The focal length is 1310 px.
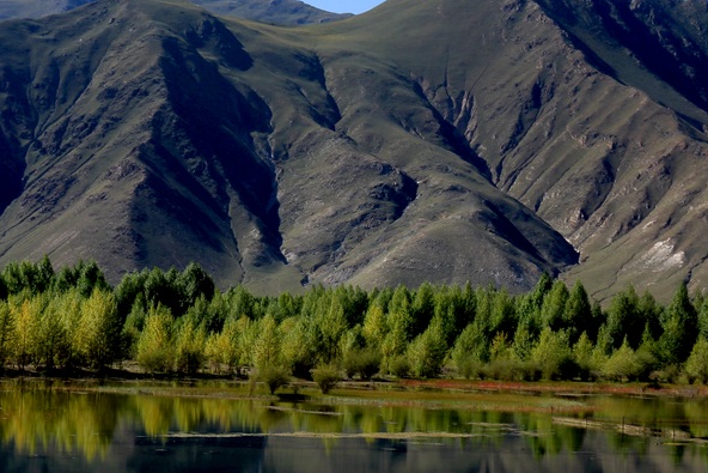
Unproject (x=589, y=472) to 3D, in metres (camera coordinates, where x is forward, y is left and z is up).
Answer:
(67.21, -12.09, -12.13)

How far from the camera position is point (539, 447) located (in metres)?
78.9

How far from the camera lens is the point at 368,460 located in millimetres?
68598

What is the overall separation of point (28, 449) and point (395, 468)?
18935 millimetres

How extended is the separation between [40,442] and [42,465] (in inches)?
371

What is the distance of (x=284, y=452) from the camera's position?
7085cm

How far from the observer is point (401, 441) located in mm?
79267

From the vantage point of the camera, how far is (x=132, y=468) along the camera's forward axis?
61.7 m

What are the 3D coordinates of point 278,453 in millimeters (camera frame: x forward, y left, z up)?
(70217, 4103, -11705)

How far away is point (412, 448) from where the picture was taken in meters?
75.5

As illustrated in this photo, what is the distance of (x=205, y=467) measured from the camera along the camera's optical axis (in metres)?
63.5

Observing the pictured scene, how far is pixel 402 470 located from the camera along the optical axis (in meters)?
65.4

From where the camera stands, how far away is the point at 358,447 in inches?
2936

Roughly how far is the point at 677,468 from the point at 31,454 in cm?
3405

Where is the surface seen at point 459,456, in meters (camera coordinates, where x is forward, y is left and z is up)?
(72.29, -5.87, -12.21)

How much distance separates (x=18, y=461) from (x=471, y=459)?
24453 millimetres

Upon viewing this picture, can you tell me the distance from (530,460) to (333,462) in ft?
38.9
